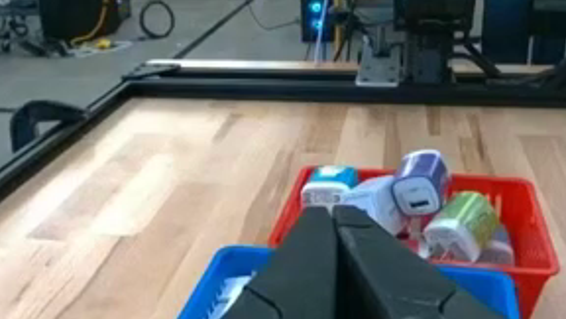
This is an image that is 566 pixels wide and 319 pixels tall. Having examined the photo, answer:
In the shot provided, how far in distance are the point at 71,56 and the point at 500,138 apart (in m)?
3.69

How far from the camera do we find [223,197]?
538 mm

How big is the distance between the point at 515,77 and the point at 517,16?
0.30m

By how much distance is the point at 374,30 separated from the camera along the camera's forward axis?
767 millimetres

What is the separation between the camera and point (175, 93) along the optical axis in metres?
0.78

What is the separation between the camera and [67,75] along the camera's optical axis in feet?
11.69

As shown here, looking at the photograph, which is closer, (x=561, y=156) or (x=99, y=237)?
(x=99, y=237)

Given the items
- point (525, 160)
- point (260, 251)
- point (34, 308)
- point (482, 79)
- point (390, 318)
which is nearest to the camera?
point (390, 318)

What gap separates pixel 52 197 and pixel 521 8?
0.77 metres

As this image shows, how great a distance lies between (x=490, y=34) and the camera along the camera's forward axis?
3.323ft

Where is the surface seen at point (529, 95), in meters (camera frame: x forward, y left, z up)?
(0.710, -0.275, 0.072)

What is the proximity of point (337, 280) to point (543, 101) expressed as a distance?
0.69 meters

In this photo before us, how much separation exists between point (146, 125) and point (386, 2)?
325 mm

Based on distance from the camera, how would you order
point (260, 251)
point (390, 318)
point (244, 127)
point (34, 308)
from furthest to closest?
point (244, 127) → point (34, 308) → point (260, 251) → point (390, 318)

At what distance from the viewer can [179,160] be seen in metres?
0.61

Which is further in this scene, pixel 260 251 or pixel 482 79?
pixel 482 79

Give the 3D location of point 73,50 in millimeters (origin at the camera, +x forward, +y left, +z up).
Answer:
(3969, 1327, 693)

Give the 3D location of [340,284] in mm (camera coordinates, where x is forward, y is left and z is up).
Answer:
(82, -7, -16)

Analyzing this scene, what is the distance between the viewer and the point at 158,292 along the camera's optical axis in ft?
1.37

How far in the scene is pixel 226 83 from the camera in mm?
775

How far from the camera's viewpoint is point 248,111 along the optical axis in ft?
2.38

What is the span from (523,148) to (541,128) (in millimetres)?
61
